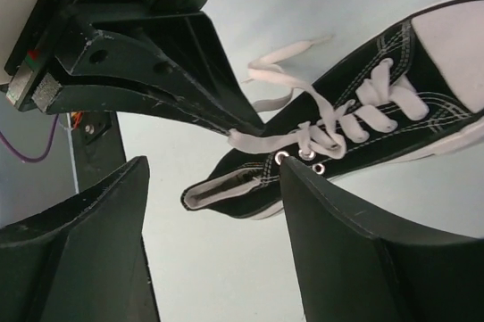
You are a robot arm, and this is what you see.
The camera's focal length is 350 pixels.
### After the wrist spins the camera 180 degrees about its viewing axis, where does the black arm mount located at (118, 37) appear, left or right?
right

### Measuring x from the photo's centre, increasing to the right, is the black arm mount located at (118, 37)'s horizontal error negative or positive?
negative

